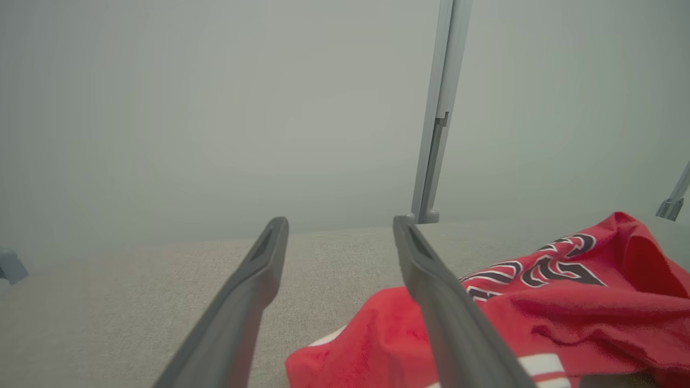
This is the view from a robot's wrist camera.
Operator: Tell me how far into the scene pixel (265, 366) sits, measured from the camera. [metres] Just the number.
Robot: 0.193
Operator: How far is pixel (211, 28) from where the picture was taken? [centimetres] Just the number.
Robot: 46.7
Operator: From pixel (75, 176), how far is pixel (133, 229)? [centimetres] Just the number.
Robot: 15.2
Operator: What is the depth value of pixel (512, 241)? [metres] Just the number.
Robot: 0.365
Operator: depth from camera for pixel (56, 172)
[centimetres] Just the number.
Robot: 50.5
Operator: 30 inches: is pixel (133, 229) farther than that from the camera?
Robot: No.
